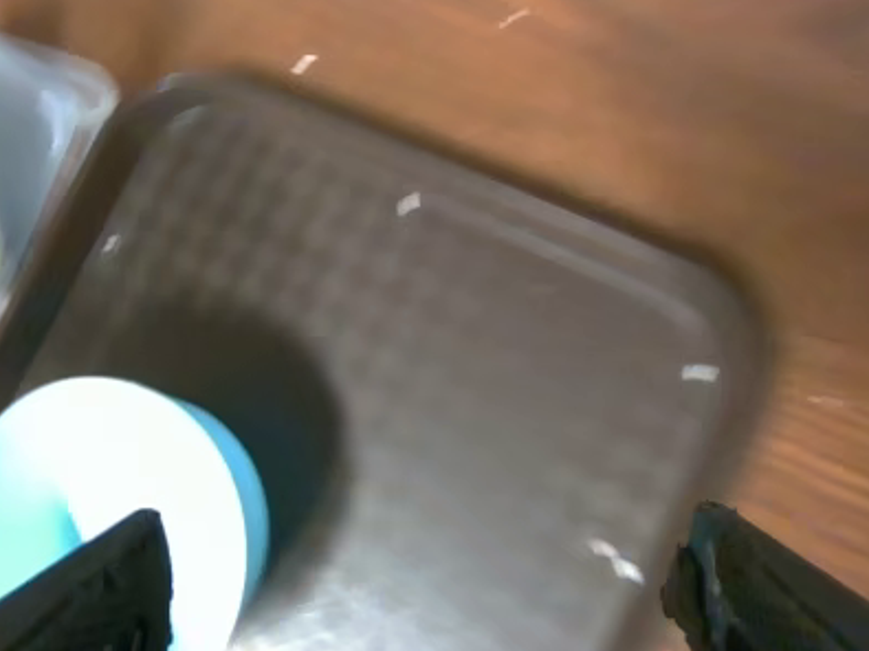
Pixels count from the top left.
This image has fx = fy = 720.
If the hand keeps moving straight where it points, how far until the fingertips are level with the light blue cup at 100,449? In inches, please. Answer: ~6.1 inches
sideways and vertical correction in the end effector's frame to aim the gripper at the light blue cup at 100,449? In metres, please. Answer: Left: 0.122 metres and down: 0.094 metres
